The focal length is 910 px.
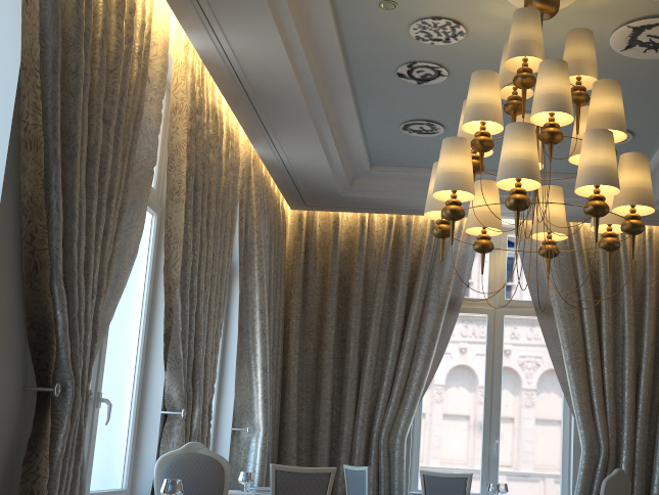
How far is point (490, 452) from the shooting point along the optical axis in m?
10.5

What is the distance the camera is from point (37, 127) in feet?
15.0

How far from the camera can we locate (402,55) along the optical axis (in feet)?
23.7

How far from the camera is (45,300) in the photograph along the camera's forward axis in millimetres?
4697

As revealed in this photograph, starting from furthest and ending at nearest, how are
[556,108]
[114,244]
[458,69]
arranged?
[458,69] > [114,244] > [556,108]

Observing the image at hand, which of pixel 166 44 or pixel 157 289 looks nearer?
pixel 166 44

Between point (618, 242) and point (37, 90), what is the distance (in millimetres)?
3619

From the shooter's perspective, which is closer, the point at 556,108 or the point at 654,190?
the point at 556,108

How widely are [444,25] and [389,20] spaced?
403 millimetres

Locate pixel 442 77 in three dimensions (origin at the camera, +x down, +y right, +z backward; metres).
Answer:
(-1.40, 0.94, -7.49)

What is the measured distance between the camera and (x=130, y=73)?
19.3ft

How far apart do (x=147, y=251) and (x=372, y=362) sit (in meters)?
3.90

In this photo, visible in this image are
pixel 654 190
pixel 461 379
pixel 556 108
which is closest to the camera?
pixel 556 108

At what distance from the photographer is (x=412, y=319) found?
10462 mm

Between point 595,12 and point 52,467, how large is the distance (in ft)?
14.9

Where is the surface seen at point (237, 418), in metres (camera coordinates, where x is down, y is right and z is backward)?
(1.77, -0.94, -9.37)

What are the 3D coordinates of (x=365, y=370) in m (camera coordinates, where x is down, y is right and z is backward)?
(1.42, 0.41, -10.37)

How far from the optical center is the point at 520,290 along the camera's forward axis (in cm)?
1731

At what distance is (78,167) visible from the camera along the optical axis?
486 cm

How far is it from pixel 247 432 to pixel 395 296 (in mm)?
2463

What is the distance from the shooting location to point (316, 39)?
6927 mm

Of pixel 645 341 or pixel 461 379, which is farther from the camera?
pixel 461 379

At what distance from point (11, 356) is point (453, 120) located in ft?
16.4
